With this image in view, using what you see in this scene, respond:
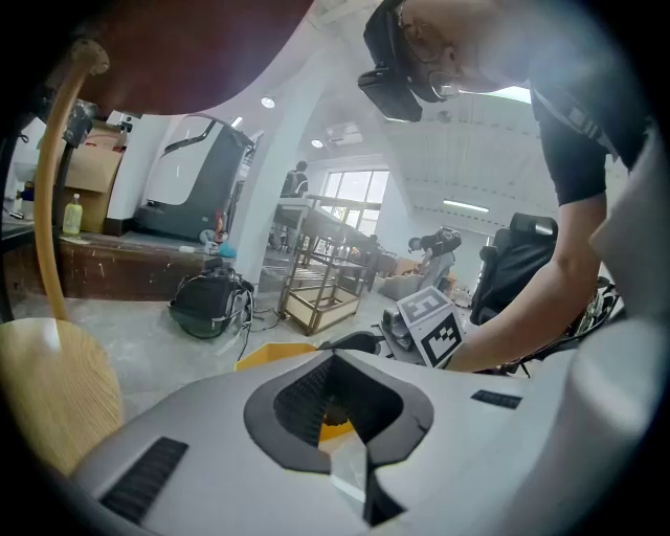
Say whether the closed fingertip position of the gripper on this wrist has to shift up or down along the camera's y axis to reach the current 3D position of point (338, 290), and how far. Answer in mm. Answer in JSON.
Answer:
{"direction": "down", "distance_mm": 164}

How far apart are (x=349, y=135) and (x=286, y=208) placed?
6068mm

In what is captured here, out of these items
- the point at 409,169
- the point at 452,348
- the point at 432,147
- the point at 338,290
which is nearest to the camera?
the point at 452,348

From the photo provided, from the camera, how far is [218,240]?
1122 millimetres

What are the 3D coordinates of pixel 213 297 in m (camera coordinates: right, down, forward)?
(-0.506, 0.122, 0.553)

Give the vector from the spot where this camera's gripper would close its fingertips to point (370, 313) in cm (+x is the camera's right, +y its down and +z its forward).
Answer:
(36.2, 43.6, 153.9)

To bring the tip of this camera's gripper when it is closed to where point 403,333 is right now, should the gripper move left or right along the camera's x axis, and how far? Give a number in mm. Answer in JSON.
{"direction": "right", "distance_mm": 75}

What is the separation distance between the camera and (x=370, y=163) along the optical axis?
5842 millimetres

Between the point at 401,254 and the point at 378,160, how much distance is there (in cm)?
395.0

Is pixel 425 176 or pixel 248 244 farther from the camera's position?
pixel 425 176

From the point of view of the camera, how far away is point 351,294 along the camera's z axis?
144.5 centimetres

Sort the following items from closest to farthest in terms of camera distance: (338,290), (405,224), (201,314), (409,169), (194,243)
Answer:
(201,314), (194,243), (338,290), (409,169), (405,224)

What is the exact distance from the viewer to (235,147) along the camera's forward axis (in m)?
1.014

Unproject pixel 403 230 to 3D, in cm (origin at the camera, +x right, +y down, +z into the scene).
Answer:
(233.9, -129.3, 514.4)

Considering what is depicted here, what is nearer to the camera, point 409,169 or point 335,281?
point 335,281

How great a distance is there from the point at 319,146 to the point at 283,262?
683.4cm

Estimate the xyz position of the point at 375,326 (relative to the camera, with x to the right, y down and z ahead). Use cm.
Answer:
(6.3, 9.2, 23.8)

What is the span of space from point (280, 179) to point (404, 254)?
4847 mm

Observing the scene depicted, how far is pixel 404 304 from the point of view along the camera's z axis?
20.6cm

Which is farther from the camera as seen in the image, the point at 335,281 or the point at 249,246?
the point at 335,281

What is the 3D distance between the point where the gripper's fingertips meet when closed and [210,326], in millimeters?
660

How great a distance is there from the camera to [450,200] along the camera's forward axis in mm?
3270

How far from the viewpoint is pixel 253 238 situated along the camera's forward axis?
3.374ft

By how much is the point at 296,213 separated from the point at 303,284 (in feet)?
1.811

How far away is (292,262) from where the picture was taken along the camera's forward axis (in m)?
1.010

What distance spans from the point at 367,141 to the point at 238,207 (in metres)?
6.079

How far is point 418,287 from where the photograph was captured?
2.317m
